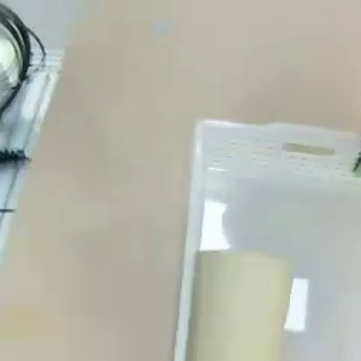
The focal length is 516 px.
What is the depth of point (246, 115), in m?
0.605
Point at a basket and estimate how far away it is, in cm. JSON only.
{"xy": [273, 143], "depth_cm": 44.7}
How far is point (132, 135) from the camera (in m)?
0.594
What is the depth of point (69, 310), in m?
0.499
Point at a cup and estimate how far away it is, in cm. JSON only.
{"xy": [233, 345], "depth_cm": 38.9}
